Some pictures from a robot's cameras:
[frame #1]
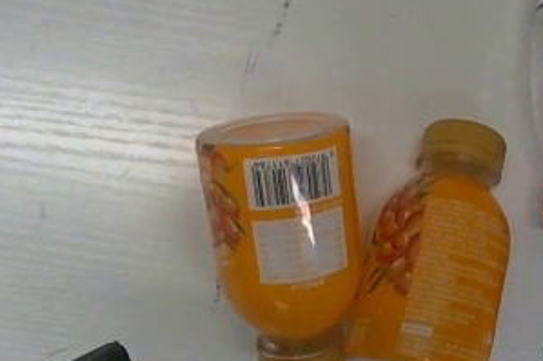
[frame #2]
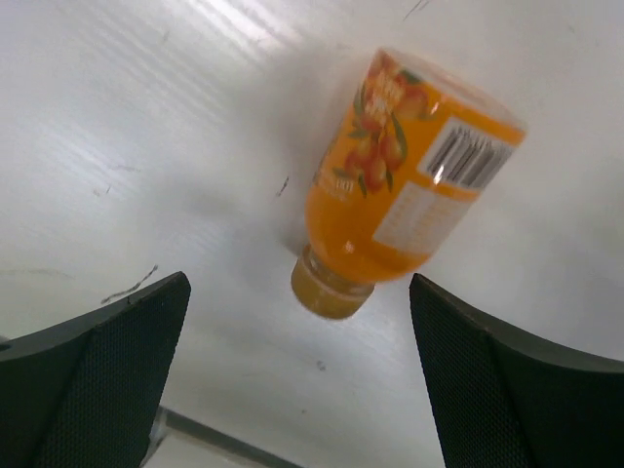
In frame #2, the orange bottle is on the right.
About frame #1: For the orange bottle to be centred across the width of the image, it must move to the left.
